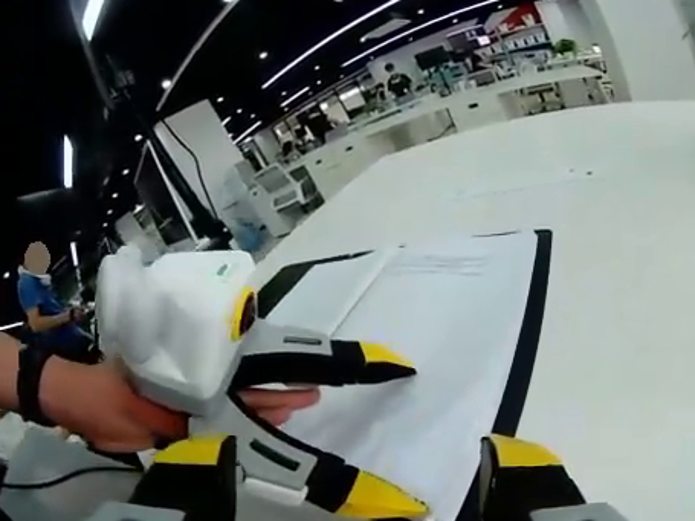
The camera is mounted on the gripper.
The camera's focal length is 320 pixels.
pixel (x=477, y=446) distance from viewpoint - 6.0 inches.
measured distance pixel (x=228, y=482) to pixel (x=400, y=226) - 18.7 inches.
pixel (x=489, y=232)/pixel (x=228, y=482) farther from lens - Pixel (x=489, y=232).
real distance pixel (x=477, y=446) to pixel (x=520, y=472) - 4.2 inches.
